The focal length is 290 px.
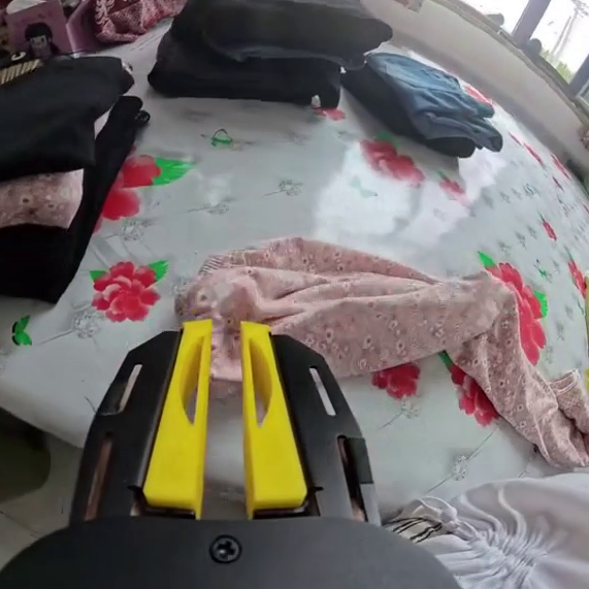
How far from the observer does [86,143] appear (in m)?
0.155

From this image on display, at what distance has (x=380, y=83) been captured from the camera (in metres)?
0.519

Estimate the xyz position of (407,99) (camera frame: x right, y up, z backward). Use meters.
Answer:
(0.232, 0.368, -0.476)

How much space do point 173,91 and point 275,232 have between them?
35.7 centimetres

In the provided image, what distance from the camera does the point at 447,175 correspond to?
0.546 meters

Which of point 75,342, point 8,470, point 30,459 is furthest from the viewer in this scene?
point 30,459

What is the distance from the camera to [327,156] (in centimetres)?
44.8

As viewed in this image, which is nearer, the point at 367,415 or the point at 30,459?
the point at 367,415

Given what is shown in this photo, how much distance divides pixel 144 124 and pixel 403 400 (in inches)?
20.95

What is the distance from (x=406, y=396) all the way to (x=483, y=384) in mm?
125

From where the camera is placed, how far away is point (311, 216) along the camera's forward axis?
37.5 centimetres

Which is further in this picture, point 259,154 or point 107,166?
point 259,154

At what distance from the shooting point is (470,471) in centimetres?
28.5

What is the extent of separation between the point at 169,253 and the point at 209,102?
338 mm

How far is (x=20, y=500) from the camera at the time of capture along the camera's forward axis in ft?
1.726

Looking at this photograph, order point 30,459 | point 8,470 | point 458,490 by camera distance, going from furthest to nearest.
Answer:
point 30,459 → point 8,470 → point 458,490

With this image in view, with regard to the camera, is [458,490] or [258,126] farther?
[258,126]

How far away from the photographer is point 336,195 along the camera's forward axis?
40.8 centimetres

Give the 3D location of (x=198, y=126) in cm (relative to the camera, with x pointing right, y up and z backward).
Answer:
(-14.0, 27.4, -40.7)

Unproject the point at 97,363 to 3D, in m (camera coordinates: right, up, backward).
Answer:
(-0.181, -0.063, -0.221)

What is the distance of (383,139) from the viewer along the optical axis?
0.530m

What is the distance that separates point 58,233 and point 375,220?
1.285 feet

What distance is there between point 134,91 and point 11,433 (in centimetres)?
96.1
